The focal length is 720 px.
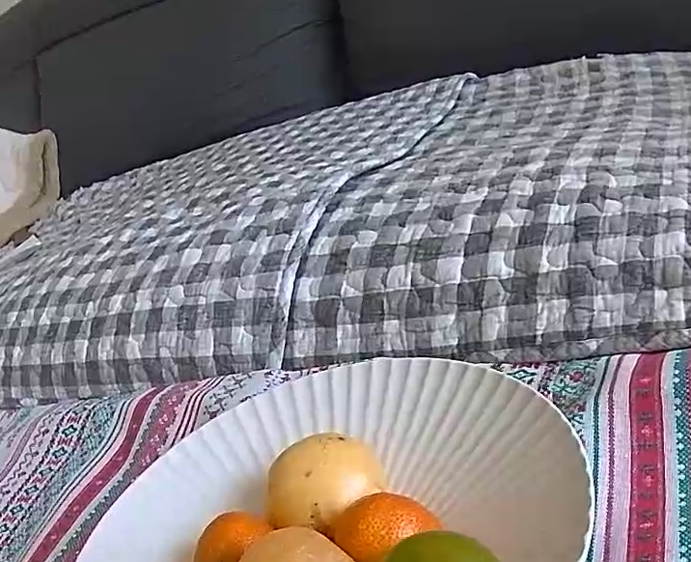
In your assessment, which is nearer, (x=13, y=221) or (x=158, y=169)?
(x=158, y=169)

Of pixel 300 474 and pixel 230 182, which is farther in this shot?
pixel 230 182

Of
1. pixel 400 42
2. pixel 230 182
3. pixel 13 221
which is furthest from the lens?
pixel 13 221

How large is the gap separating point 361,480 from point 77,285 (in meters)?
0.388

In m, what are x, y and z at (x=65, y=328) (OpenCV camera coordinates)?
(-0.222, 0.030, 0.538)

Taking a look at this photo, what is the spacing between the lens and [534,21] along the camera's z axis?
2.521 feet

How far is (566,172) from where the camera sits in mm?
418

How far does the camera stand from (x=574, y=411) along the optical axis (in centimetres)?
29.2

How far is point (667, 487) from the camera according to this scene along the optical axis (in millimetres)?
246

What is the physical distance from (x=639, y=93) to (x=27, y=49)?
1.096m

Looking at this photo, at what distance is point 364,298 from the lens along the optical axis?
41.7 cm

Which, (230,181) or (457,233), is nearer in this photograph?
(457,233)

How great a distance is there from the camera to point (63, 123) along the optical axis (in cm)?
114.2

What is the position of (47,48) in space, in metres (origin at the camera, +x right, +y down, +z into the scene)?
(-0.542, -0.438, 1.184)

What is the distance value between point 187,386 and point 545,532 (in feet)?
0.927

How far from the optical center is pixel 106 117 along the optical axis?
1.093 meters

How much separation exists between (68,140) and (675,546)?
1.137 m

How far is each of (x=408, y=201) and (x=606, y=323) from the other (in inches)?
6.86

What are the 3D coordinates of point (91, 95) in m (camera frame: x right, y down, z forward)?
(-0.420, -0.317, 1.111)

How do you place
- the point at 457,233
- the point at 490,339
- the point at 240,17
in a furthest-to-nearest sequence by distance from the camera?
the point at 240,17 > the point at 457,233 > the point at 490,339

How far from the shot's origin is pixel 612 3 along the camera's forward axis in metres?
0.718

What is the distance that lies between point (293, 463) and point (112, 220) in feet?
2.033

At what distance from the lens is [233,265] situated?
1.560ft
